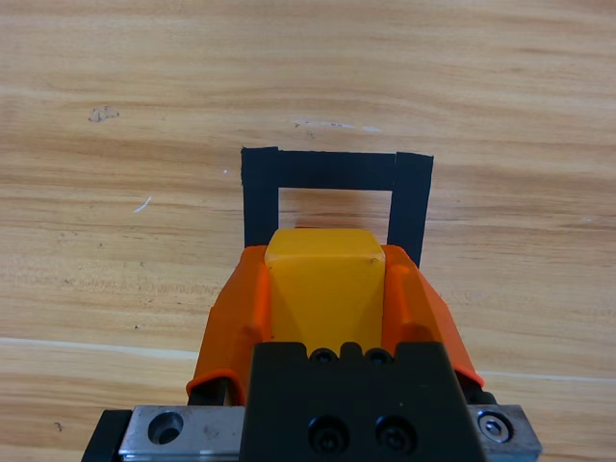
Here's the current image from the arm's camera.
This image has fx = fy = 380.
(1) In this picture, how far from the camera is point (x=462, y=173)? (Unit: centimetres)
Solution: 20.1 centimetres
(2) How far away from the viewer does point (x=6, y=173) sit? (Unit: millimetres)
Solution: 217 millimetres
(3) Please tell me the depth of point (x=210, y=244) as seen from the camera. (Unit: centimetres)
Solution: 22.2 centimetres
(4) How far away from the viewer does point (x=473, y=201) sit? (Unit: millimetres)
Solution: 205 millimetres
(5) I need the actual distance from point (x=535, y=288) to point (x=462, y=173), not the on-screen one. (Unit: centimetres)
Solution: 8.2 centimetres
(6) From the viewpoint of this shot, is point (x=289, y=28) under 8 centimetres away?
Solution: No
